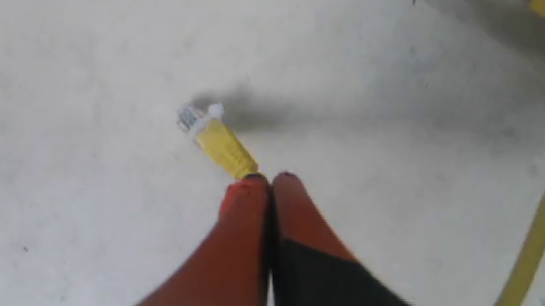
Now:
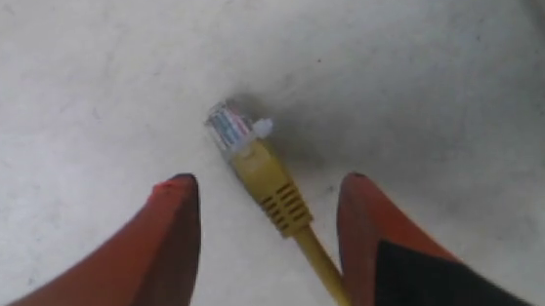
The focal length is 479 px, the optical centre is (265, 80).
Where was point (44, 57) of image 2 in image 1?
[50, 113]
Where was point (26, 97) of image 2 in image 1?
[41, 144]
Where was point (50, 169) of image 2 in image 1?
[63, 195]
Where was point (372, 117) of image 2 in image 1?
[294, 111]
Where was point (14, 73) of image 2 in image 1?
[31, 128]
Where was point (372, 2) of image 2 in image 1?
[275, 27]
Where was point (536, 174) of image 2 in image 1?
[434, 132]
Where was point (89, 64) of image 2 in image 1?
[82, 111]
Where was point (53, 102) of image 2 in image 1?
[60, 144]
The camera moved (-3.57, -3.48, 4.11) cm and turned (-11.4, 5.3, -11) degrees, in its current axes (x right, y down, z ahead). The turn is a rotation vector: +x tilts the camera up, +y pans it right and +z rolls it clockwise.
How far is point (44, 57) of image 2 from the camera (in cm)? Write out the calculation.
In image 1: (50, 113)
Lens distortion: small
Without the rotation = (50, 113) rotated by (11.4, -5.3, 11) degrees = (-2, -32)
Shift in y = -32 - 57 = -89 px
Pixels from centre = -32 - 80 = -112 px
Depth = (focal length * move down - pixels from centre * move ahead) / shift = (479 * (-3.48) - (-112) * 4.11) / (-89) = (-1666.92 - (-460.32)) / (-89) = -1206.6 / (-89) = 13.6 cm
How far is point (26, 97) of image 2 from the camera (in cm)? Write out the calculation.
In image 1: (41, 144)
Lens distortion: small
Without the rotation = (41, 144) rotated by (11.4, -5.3, 11) degrees = (-15, -1)
Shift in y = -1 - 97 = -98 px
Pixels from centre = -1 - 80 = -81 px
Depth = (focal length * move down - pixels from centre * move ahead) / shift = (479 * (-3.48) - (-81) * 4.11) / (-98) = (-1666.92 - (-332.91)) / (-98) = -1334.01 / (-98) = 13.6 cm
